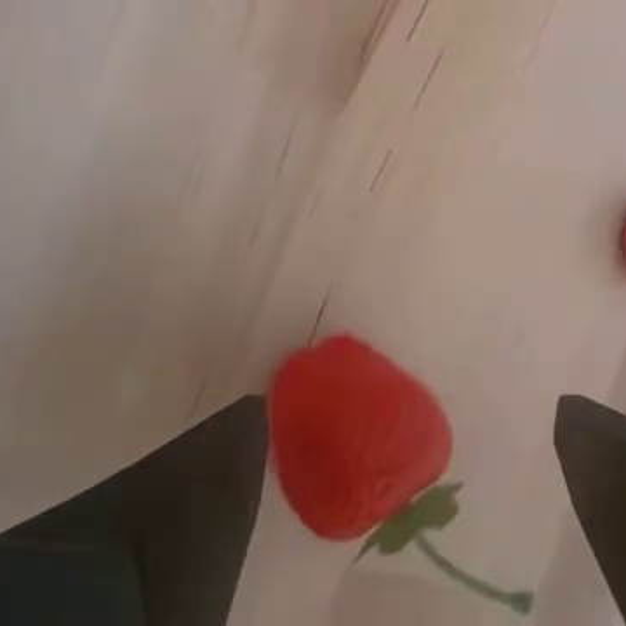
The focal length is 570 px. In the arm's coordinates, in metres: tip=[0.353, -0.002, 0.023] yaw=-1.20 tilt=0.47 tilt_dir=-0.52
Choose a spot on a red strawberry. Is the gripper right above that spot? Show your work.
Red strawberry: pixel (357, 437)
Where the gripper would land: (413, 409)
Gap right in the image ≈ -0.011 m
Gap up in the image ≈ -0.004 m
Image right, in the arm's axes = (cos(yaw), sin(yaw)) = (cos(-1.20), sin(-1.20)) = (0.362, -0.932)
Image up, in the arm's axes = (-sin(yaw), cos(yaw)) = (0.932, 0.362)
Move = gap right × image right + gap up × image up = -0.011 × (0.362, -0.932) + (-0.004) × (0.932, 0.362) = (-0.008, 0.009) m
Target = tip + move = (0.353, -0.002) + (-0.008, 0.009) = (0.345, 0.007) m
Length of the move = √((-0.008)² + 0.009²) = 0.012 m
Lined up (within 0.02 m)? 0.012 < 0.02, so yes
